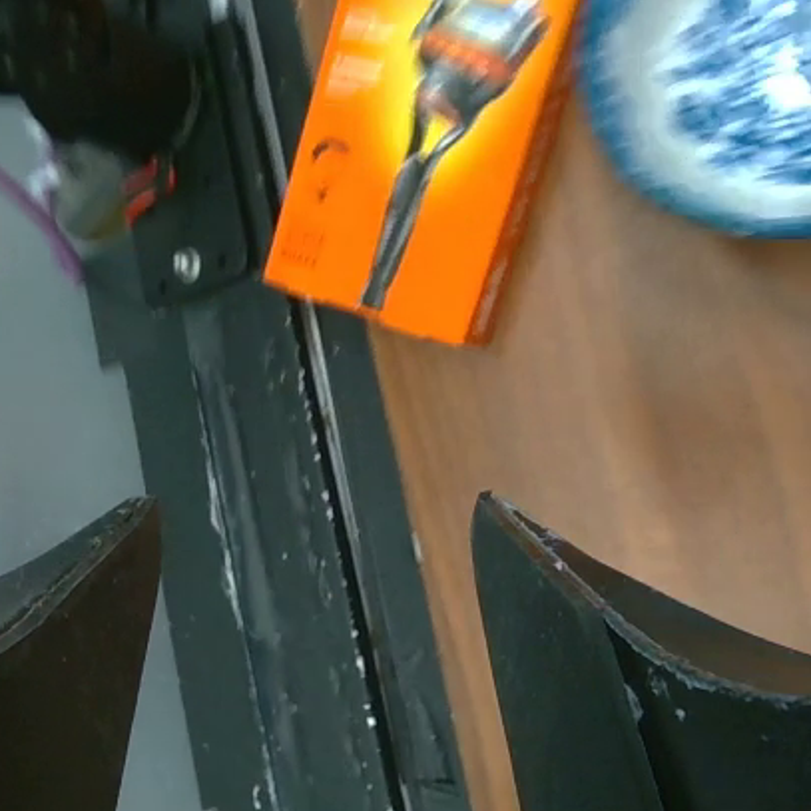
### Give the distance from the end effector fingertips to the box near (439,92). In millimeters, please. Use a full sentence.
Measured from the fingertips, the box near (439,92) is 213 millimeters away.

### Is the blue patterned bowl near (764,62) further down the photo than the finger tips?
No.

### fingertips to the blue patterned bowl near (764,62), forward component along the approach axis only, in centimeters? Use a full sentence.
Looking down the gripper's axis, the fingertips are behind the blue patterned bowl near (764,62) by 15.9 centimeters.

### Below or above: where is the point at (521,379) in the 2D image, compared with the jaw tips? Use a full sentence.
In the 2D image, the point at (521,379) is above the jaw tips.

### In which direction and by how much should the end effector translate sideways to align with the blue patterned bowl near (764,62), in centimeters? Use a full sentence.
Compared with the fingertips, the blue patterned bowl near (764,62) sits off to the side by 14.0 centimeters right.

